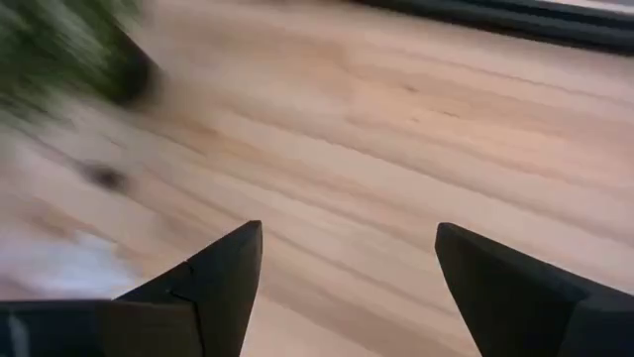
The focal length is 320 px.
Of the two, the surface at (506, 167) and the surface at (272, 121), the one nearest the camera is the surface at (506, 167).
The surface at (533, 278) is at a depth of 7cm.
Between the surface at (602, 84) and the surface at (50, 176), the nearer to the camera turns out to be the surface at (602, 84).
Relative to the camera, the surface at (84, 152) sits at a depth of 35cm.
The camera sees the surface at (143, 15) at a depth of 36cm.
